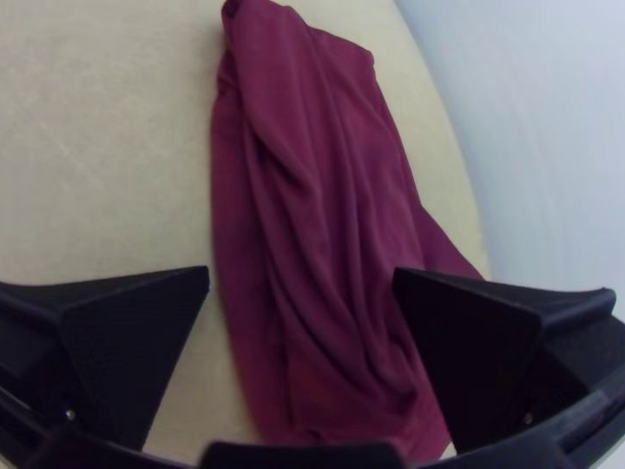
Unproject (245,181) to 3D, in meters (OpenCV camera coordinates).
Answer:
(-0.032, -0.025, 0.137)

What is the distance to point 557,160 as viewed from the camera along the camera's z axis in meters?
0.275

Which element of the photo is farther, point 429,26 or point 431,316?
point 429,26

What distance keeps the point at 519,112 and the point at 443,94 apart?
0.117 meters

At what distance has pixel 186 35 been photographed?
0.139 meters

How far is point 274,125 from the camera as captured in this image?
111 mm

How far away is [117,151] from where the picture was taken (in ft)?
0.370

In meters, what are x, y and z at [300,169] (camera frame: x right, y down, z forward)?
(-0.004, -0.024, 0.111)

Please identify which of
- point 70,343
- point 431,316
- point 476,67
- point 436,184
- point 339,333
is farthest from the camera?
point 476,67

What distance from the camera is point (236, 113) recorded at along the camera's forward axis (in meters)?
0.142

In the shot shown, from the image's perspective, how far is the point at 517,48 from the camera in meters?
0.262

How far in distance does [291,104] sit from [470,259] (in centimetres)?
28.7

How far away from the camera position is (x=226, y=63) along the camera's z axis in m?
0.146

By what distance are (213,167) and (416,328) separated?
0.117 metres

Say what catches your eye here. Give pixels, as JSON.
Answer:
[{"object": "shirt", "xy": [312, 173]}]

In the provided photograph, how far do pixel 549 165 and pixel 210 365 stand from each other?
1.351 ft

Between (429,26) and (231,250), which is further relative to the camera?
(429,26)

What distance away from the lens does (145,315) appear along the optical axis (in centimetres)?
6.7
